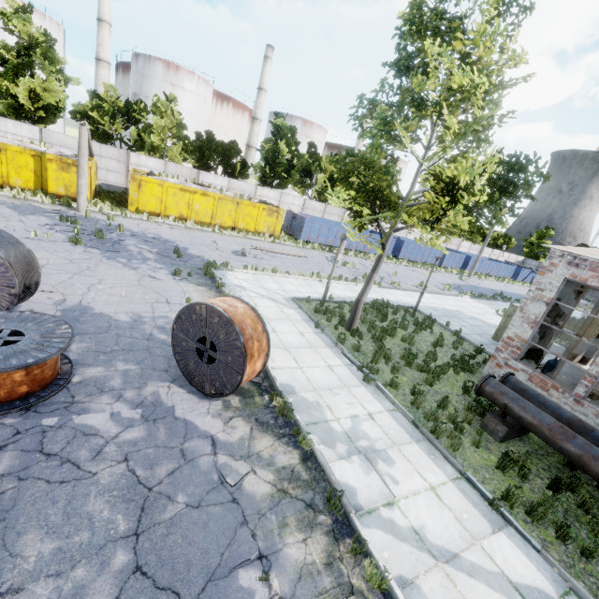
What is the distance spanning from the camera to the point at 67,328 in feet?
19.8

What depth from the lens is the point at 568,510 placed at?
20.6 ft

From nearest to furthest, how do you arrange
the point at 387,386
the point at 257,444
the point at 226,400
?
the point at 257,444 → the point at 226,400 → the point at 387,386

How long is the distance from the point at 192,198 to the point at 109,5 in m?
43.4

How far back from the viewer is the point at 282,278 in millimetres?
16141

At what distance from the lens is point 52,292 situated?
880cm

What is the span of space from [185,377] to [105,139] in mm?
31428

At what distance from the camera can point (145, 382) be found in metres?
6.47

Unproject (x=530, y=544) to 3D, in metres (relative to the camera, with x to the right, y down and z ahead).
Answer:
(4.04, 4.28, 5.24)

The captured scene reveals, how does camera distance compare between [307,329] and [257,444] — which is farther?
[307,329]

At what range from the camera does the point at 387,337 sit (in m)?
12.4

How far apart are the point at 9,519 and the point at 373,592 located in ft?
15.6

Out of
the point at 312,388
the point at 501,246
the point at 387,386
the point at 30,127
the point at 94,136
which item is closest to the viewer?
the point at 312,388

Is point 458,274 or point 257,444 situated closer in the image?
point 257,444

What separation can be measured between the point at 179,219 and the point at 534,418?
23271 millimetres

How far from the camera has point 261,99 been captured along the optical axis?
5388 cm

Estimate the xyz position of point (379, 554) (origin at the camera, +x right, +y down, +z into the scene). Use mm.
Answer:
(1198, 3819, 4484)

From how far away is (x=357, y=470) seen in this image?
18.8 ft

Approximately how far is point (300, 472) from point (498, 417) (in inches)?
228

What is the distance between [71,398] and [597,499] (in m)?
11.4

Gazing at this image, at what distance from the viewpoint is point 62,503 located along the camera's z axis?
4.03m

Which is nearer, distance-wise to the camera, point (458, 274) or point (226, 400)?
point (226, 400)

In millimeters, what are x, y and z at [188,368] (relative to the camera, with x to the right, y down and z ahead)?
(-2466, 1530, 6660)
